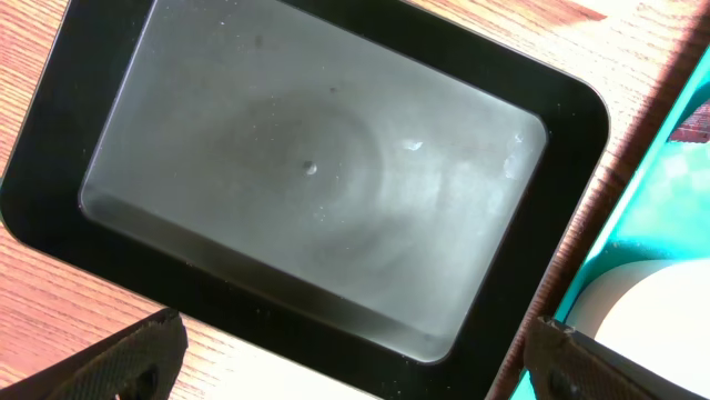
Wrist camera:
The forward offset of the black tray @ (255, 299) from the gripper's fingertips along the gripper's pointing direction is 0.102 m.
The side of the gripper that the black tray is on is the left.
